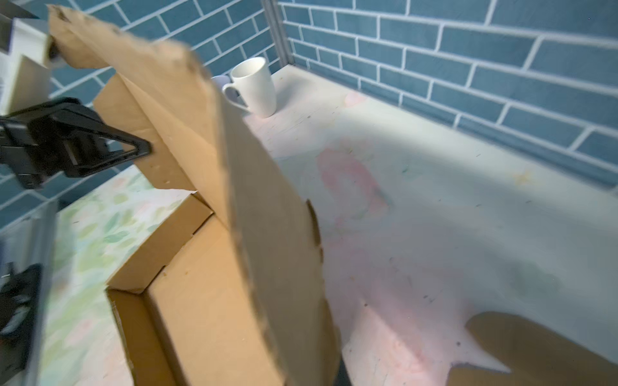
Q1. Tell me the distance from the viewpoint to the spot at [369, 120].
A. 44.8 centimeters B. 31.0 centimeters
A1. A

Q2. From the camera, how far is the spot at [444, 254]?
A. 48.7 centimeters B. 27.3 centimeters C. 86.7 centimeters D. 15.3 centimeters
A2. B

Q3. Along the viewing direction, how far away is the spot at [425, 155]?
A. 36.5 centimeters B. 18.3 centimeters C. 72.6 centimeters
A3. A

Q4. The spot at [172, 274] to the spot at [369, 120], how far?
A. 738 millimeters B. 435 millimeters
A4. B

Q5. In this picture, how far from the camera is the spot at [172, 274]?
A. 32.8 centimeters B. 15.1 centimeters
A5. A

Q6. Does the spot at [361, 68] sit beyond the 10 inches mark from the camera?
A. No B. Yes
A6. B

